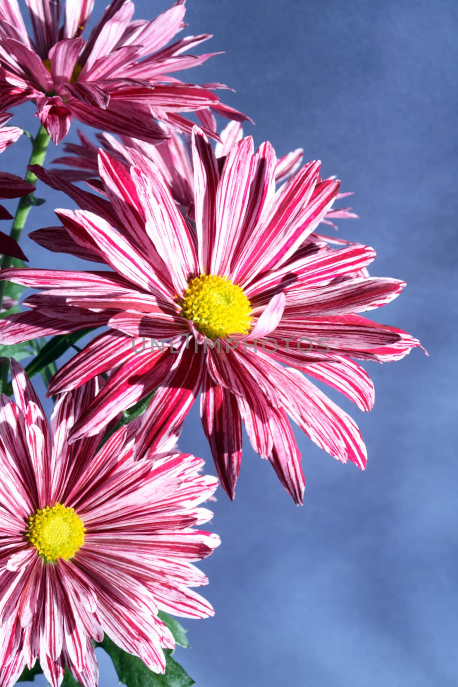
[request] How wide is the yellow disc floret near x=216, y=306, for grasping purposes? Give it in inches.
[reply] 0.6 inches
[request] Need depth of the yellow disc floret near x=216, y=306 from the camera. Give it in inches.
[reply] 8.6 inches
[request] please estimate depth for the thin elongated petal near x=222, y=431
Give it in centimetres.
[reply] 20.2 centimetres
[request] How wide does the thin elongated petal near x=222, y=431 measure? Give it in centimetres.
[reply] 0.6 centimetres
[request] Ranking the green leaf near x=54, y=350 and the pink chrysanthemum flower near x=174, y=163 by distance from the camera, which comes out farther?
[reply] The pink chrysanthemum flower
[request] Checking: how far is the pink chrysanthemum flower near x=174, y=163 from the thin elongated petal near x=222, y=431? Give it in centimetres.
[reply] 9.6 centimetres
